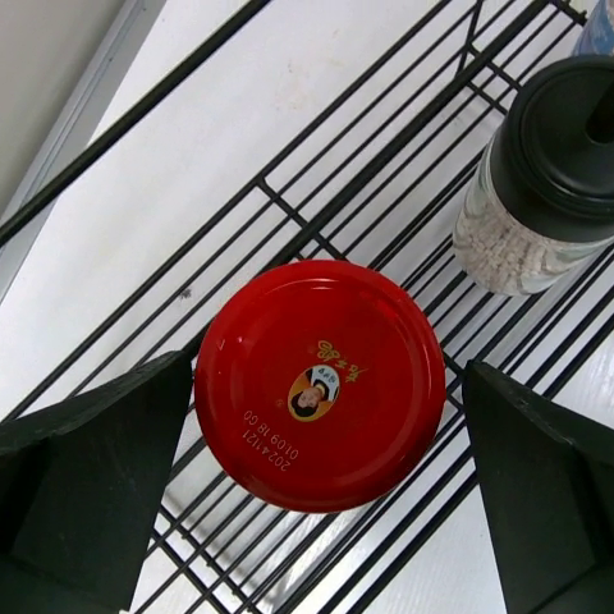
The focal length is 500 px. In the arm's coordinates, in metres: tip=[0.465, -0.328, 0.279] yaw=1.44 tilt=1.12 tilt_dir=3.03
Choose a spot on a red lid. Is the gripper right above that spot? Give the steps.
Red lid: at (320, 390)
Where the gripper would land: (323, 367)
Gap right in the picture ≈ 0.001 m
Gap up in the picture ≈ -0.008 m
Picture right, in the arm's axes = (cos(yaw), sin(yaw)) = (cos(1.44), sin(1.44)) = (0.130, 0.991)
Picture up, in the arm's axes = (-sin(yaw), cos(yaw)) = (-0.991, 0.130)
Move = gap right × picture right + gap up × picture up = 0.001 × (0.130, 0.991) + (-0.008) × (-0.991, 0.130) = (0.008, 0.000) m
Target = tip + move = (0.465, -0.328) + (0.008, 0.000) = (0.473, -0.328) m
Length of the move = √(0.008² + 0.000²) = 0.008 m
Lined up (within 0.02 m)? 0.008 < 0.02, so yes
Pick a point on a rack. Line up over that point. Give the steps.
Rack: at (399, 175)
Where the gripper would land: (323, 367)
Gap right in the picture ≈ 0.040 m
Gap up in the picture ≈ 0.195 m
Picture right, in the arm's axes = (cos(yaw), sin(yaw)) = (cos(1.44), sin(1.44)) = (0.130, 0.991)
Picture up, in the arm's axes = (-sin(yaw), cos(yaw)) = (-0.991, 0.130)
Move = gap right × picture right + gap up × picture up = 0.040 × (0.130, 0.991) + 0.195 × (-0.991, 0.130) = (-0.188, 0.065) m
Target = tip + move = (0.465, -0.328) + (-0.188, 0.065) = (0.277, -0.263) m
Length of the move = √((-0.188)² + 0.065²) = 0.199 m
Lined up before the move (within 0.02 m)? 0.199 ≥ 0.02, so no
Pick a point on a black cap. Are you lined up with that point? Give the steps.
Black cap: at (590, 152)
Where the gripper would land: (323, 367)
Gap right in the picture ≈ 0.087 m
Gap up in the picture ≈ 0.071 m
Picture right, in the arm's axes = (cos(yaw), sin(yaw)) = (cos(1.44), sin(1.44)) = (0.130, 0.991)
Picture up, in the arm's axes = (-sin(yaw), cos(yaw)) = (-0.991, 0.130)
Move = gap right × picture right + gap up × picture up = 0.087 × (0.130, 0.991) + 0.071 × (-0.991, 0.130) = (-0.059, 0.095) m
Target = tip + move = (0.465, -0.328) + (-0.059, 0.095) = (0.406, -0.233) m
Length of the move = √((-0.059)² + 0.095²) = 0.112 m
Lined up (within 0.02 m)? 0.112 ≥ 0.02, so no
